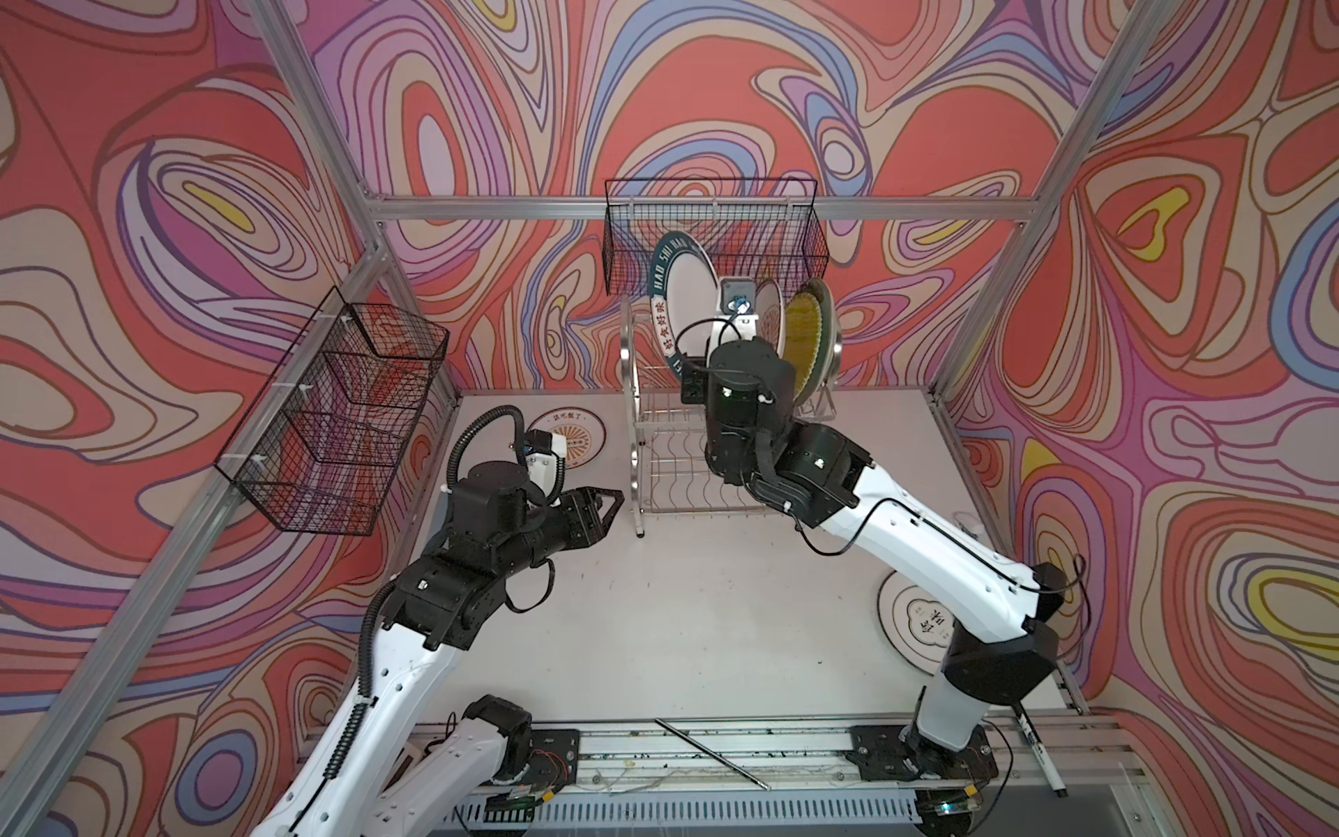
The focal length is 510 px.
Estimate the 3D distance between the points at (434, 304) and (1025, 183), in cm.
114.8
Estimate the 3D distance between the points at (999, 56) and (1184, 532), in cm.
72.4
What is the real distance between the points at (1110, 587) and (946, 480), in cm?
36.2
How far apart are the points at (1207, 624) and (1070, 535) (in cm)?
23.0
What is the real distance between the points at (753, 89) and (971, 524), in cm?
85.3
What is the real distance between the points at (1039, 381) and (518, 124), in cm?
100.6
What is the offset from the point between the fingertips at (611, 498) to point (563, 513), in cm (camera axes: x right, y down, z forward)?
-4.5, 0.7, -9.1
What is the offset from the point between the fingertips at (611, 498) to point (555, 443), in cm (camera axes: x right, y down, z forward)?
-5.9, -7.3, -6.8
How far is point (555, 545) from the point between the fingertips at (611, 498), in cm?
12.4
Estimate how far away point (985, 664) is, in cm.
44.9
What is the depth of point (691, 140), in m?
0.85
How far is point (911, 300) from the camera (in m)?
1.10
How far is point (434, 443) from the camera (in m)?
1.19
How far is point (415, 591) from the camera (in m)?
0.46
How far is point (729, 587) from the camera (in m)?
0.92
